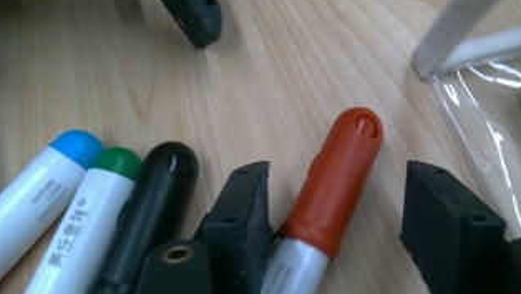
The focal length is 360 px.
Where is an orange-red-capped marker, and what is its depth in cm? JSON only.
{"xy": [312, 230], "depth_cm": 9.3}
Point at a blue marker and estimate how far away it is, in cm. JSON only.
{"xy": [22, 211], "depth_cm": 9.7}
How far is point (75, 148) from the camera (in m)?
0.105
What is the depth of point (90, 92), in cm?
13.0
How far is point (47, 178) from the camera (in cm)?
10.0
